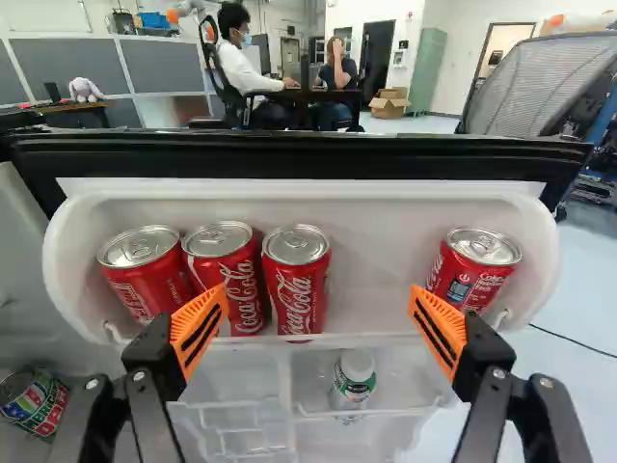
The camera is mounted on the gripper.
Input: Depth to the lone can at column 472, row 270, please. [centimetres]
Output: 17.9 cm.
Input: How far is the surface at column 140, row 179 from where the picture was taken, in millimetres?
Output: 178 mm.
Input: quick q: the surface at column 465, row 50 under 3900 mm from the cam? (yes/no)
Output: No.
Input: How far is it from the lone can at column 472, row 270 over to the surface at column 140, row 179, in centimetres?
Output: 26.9 cm.
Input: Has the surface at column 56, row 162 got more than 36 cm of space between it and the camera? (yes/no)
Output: No.
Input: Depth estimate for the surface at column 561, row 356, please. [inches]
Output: 34.3 in.
